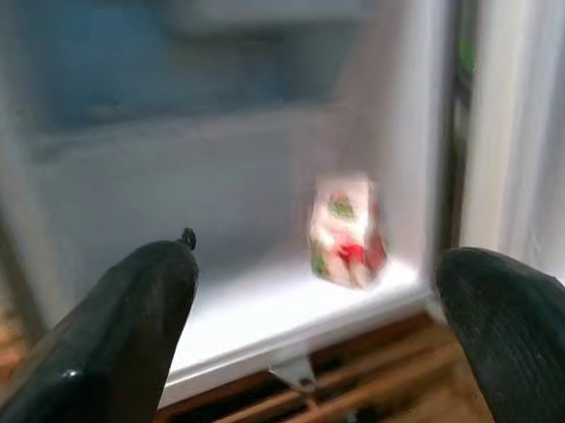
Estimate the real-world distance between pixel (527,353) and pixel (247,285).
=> Looks like 39.4 cm.
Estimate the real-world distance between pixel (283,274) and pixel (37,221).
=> Looks like 24.8 cm.
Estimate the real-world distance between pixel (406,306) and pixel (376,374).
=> Looks like 8.1 cm.
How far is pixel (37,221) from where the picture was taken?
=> Roughly 30.8 cm from the viewpoint.
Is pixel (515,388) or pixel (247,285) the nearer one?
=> Pixel (515,388), it seems.
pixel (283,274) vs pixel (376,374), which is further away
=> Probably pixel (283,274).
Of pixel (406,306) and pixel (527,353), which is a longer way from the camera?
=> Pixel (406,306) is deeper.
